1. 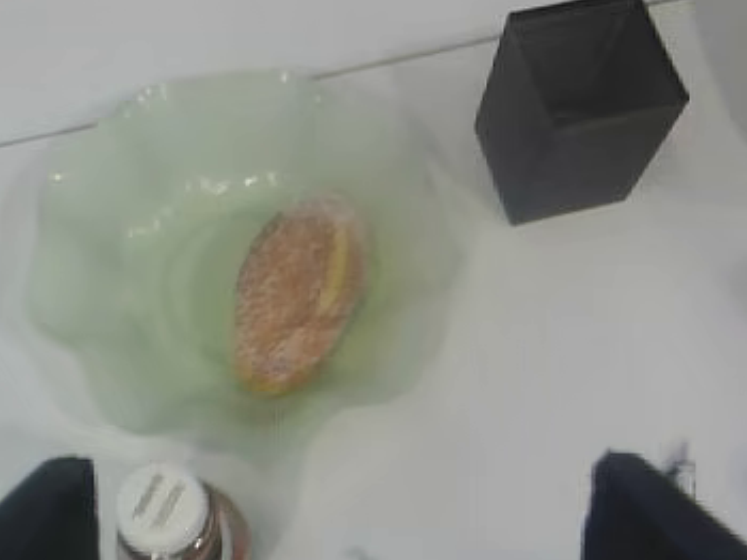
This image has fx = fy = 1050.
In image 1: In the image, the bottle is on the left.
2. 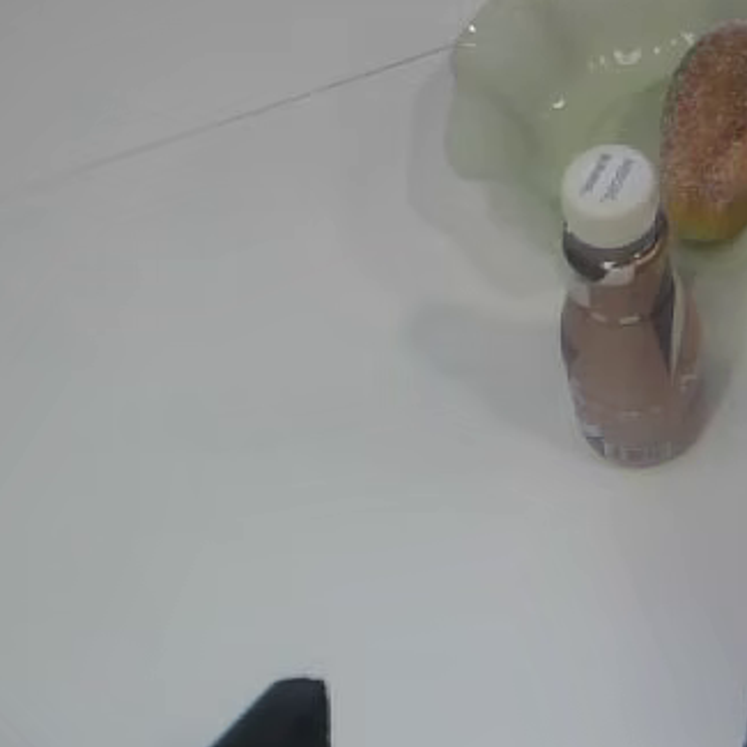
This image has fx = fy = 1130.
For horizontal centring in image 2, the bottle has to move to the left.
